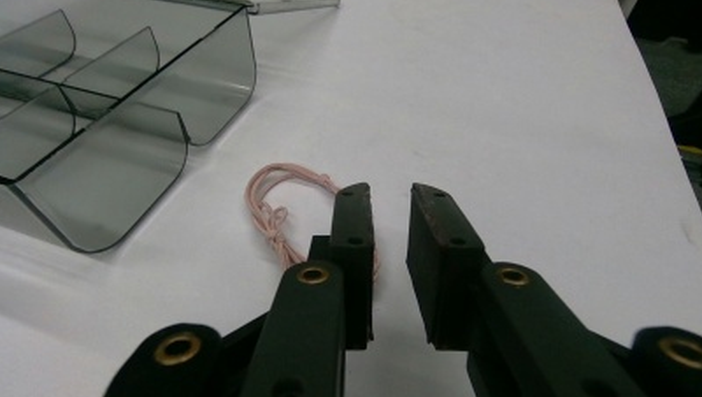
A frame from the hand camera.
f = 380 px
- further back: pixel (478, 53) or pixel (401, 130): pixel (478, 53)
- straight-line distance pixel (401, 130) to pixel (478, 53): 0.098m
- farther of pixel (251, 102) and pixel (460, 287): pixel (251, 102)
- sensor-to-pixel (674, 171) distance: 0.170m
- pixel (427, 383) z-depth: 0.109m
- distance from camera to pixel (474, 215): 0.151m
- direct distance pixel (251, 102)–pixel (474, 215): 0.126m
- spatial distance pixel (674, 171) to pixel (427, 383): 0.154m
